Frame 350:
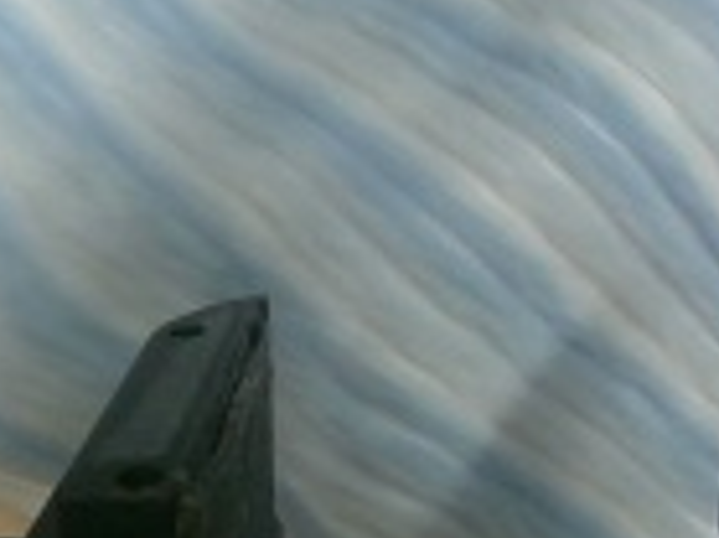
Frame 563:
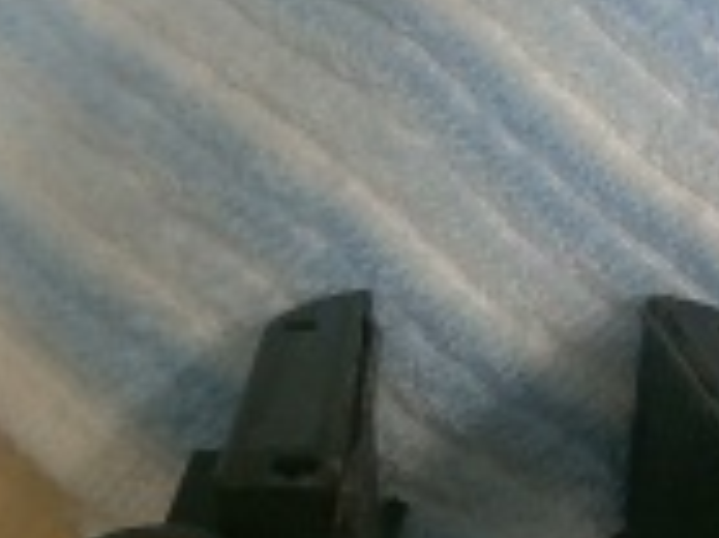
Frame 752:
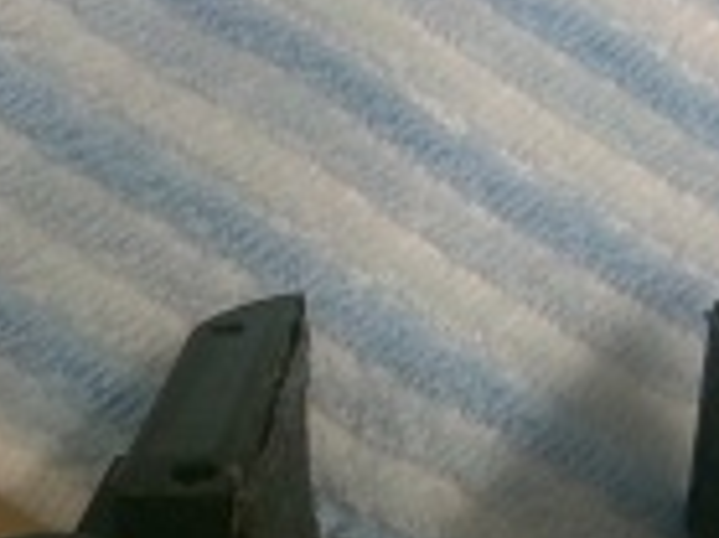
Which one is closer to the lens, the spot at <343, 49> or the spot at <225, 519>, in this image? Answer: spot at <225, 519>
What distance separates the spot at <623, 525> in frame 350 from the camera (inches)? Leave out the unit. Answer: 5.8
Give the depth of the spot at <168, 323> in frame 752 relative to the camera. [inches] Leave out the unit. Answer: 4.7
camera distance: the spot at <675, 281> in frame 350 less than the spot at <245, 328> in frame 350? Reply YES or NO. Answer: NO
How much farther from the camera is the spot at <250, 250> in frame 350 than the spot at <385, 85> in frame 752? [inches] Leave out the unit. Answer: 0.9
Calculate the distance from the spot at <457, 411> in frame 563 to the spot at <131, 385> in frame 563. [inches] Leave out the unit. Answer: 1.3
